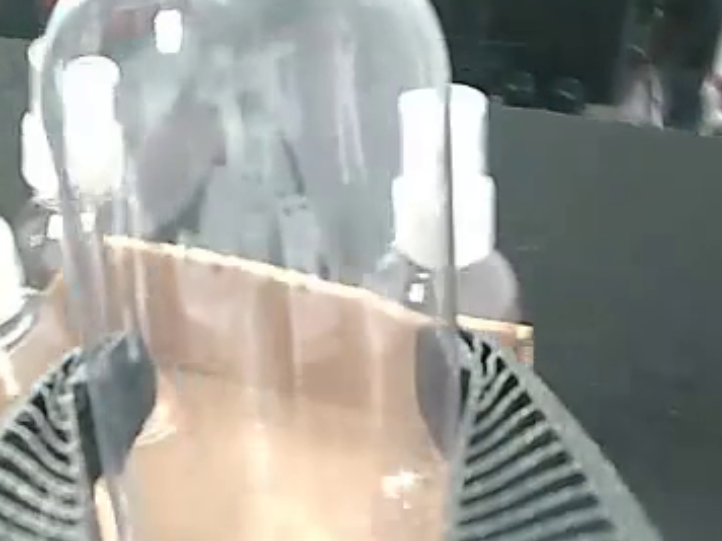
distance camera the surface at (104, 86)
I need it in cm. 9.9 centimeters
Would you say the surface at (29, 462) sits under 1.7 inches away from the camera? nope
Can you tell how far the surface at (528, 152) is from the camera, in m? 0.402 meters
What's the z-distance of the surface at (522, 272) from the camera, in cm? 35.2 centimeters
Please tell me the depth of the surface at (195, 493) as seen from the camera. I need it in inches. 4.4 inches
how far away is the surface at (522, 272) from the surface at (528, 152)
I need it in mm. 73 millimeters
